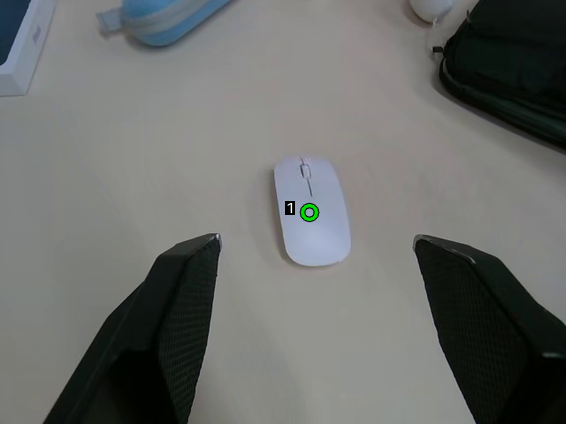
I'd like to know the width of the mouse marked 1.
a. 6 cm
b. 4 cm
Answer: a. 6 cm
